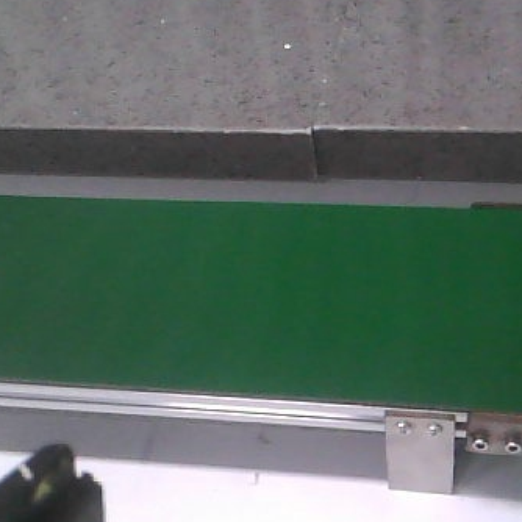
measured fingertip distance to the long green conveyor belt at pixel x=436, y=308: 0.296 metres
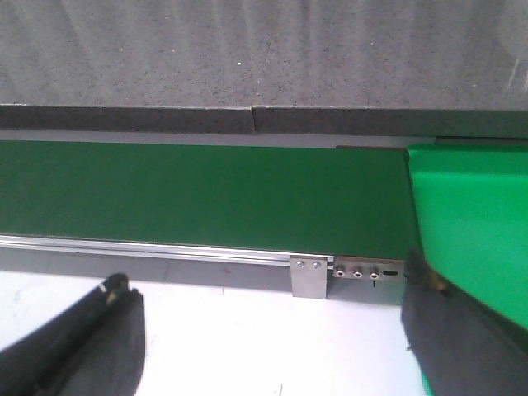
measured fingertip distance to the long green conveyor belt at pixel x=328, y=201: 0.297 metres
